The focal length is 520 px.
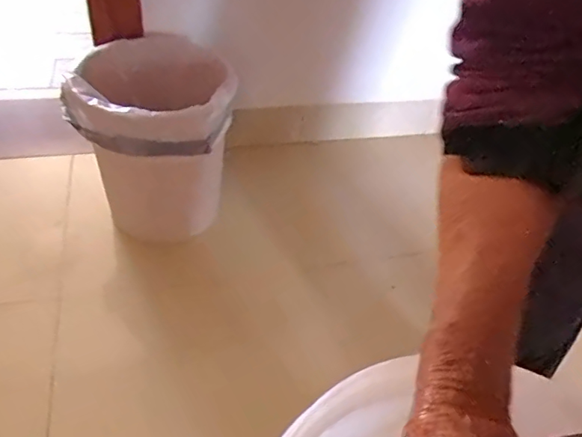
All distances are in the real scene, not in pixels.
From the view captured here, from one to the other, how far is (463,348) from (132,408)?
2.988 ft

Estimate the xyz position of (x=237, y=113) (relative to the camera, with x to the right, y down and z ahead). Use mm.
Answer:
(-114, -224, 1118)

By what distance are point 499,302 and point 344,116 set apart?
999 millimetres

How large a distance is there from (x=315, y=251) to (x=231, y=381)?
326 millimetres

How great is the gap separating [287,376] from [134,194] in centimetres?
51.5

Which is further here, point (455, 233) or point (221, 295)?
point (221, 295)

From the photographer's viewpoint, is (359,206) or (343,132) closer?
(359,206)

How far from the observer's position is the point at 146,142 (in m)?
0.78

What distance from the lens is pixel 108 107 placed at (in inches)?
29.78

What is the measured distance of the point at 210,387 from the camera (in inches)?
42.33

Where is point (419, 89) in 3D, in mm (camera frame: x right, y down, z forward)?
(306, -308, 1250)

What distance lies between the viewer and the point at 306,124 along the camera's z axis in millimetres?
1213

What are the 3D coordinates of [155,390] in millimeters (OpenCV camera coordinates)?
(-269, 340, 1037)

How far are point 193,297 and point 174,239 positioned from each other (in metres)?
0.14

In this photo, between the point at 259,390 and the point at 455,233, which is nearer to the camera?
the point at 455,233

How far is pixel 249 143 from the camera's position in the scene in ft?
3.85

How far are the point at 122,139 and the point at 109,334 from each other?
1.326 ft

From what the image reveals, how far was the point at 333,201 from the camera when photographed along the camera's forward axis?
103.7 cm

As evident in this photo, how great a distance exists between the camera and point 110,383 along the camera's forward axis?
996 millimetres

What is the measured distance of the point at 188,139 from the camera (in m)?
0.81

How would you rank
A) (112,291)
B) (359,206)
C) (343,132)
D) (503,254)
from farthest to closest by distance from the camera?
(343,132) > (359,206) > (112,291) > (503,254)

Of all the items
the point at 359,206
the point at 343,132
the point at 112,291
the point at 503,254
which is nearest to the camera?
the point at 503,254

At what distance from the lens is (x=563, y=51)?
261mm
